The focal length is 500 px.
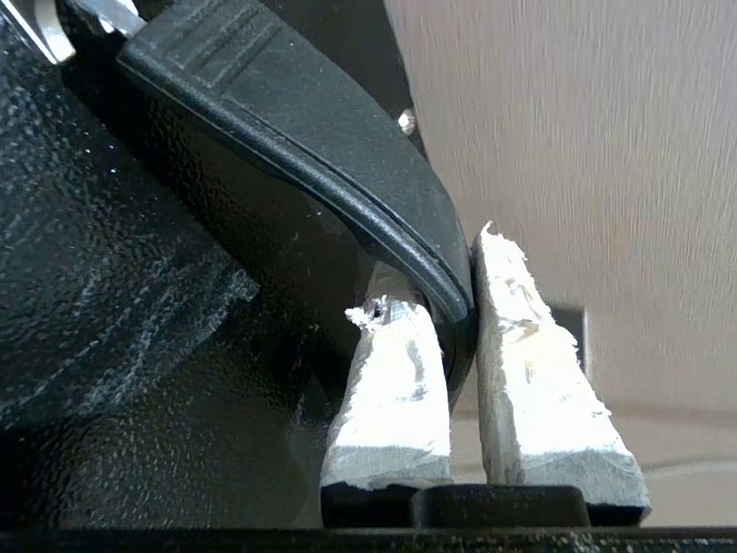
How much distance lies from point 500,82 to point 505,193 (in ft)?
0.253

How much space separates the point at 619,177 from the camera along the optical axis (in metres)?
0.295

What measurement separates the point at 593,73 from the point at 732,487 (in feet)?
1.379

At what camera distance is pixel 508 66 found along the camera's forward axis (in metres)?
0.281

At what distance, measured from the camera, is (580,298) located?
0.369m

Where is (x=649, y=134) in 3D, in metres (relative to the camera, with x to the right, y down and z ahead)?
(0.162, -0.082, 0.271)

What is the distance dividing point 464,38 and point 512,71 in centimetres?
3.4

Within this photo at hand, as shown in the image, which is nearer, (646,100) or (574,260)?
(646,100)

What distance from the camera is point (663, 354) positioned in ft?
1.217

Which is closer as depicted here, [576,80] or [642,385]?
[576,80]

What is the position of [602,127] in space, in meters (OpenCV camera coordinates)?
(0.138, -0.088, 0.280)

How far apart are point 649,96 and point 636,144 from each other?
29mm

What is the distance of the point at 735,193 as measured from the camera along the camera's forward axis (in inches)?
10.64

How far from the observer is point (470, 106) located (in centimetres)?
30.6

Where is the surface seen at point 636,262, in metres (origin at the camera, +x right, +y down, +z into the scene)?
(0.187, -0.010, 0.328)

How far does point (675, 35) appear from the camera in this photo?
235 millimetres

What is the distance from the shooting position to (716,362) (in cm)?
35.4

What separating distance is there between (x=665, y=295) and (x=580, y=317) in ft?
0.215

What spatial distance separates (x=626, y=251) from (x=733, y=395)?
0.540ft

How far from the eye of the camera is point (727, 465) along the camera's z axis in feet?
1.379

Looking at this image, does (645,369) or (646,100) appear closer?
(646,100)
